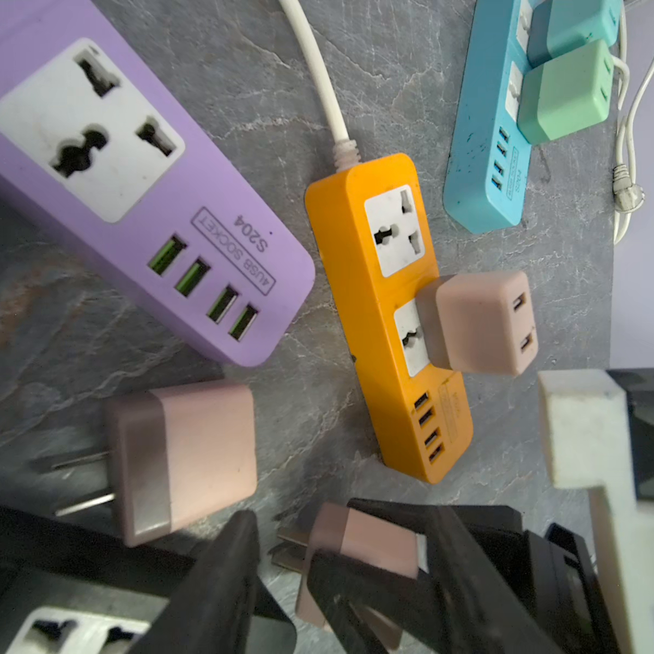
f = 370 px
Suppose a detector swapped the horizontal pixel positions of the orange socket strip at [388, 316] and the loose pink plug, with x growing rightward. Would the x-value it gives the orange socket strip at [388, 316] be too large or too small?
too small
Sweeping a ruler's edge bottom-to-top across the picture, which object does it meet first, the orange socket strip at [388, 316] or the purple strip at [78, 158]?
the orange socket strip
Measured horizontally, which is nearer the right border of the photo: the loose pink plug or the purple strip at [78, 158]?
the loose pink plug
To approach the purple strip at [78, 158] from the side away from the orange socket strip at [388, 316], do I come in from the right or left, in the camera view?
left
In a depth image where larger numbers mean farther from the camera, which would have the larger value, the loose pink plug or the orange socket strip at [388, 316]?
the orange socket strip
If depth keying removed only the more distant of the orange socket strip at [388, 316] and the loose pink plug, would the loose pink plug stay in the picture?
yes
